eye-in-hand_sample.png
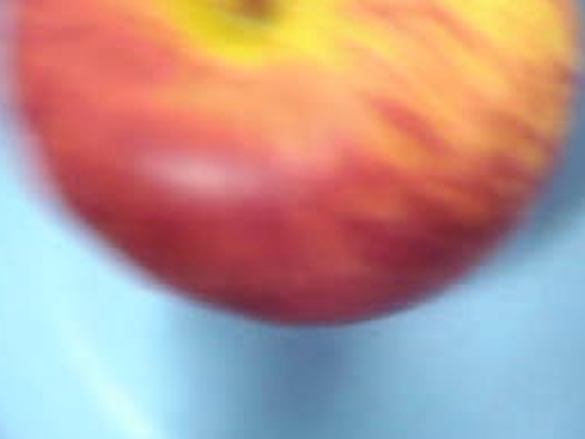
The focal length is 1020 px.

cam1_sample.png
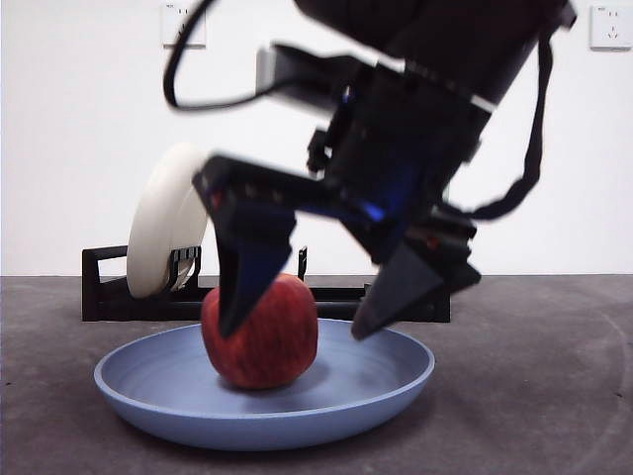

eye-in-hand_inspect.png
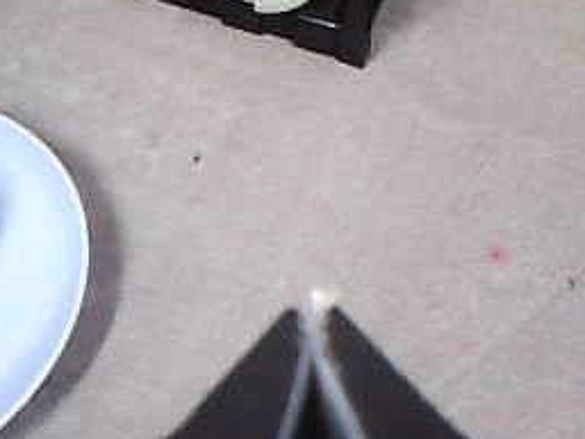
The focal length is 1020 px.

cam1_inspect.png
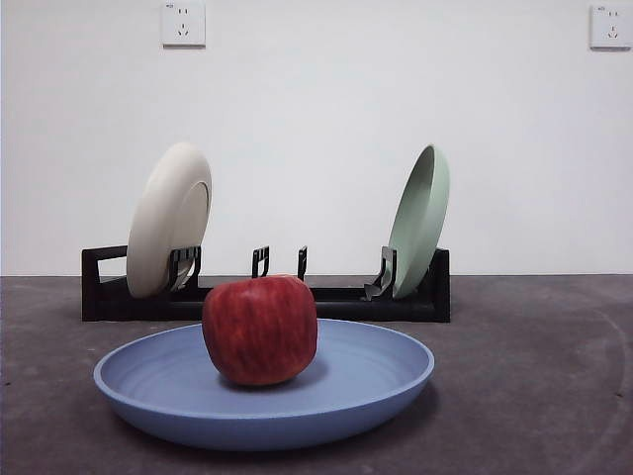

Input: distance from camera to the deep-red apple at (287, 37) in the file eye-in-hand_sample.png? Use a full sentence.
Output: Relative to the camera, the deep-red apple at (287, 37) in the file eye-in-hand_sample.png sits at a depth of 4.1 inches.
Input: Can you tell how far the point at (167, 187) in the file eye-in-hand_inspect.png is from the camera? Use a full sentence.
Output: Along the camera's viewing axis, the point at (167, 187) in the file eye-in-hand_inspect.png is 20.4 inches out.
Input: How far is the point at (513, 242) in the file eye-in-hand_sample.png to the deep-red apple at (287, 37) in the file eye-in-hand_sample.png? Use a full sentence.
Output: In the real scene, the point at (513, 242) in the file eye-in-hand_sample.png and the deep-red apple at (287, 37) in the file eye-in-hand_sample.png are separated by 3.1 inches, point to point.
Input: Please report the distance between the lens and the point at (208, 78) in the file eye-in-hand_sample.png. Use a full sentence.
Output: The range from the camera to the point at (208, 78) in the file eye-in-hand_sample.png is 4.1 inches.
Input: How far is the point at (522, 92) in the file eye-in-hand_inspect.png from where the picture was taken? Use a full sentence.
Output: The image puts the point at (522, 92) in the file eye-in-hand_inspect.png at a depth of 21.3 inches.
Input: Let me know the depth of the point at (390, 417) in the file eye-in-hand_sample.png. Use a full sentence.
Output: The camera is separated from the point at (390, 417) in the file eye-in-hand_sample.png by 6.7 inches.
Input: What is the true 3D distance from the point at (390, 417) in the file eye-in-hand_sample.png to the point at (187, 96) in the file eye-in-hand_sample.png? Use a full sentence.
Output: Going straight from the point at (390, 417) in the file eye-in-hand_sample.png to the point at (187, 96) in the file eye-in-hand_sample.png covers 3.3 inches.
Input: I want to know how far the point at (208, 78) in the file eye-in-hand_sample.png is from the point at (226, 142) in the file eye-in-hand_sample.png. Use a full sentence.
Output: The direct distance between the point at (208, 78) in the file eye-in-hand_sample.png and the point at (226, 142) in the file eye-in-hand_sample.png works out to 0.3 inches.
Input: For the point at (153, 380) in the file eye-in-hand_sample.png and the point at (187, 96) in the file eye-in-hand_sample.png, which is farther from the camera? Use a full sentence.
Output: Looking at the point at (153, 380) in the file eye-in-hand_sample.png and the point at (187, 96) in the file eye-in-hand_sample.png, the one further back is the point at (153, 380) in the file eye-in-hand_sample.png.
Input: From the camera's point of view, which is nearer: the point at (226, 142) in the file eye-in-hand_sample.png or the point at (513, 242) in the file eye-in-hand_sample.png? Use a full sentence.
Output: Looking at the point at (226, 142) in the file eye-in-hand_sample.png and the point at (513, 242) in the file eye-in-hand_sample.png, what sits nearer the lens is the point at (226, 142) in the file eye-in-hand_sample.png.
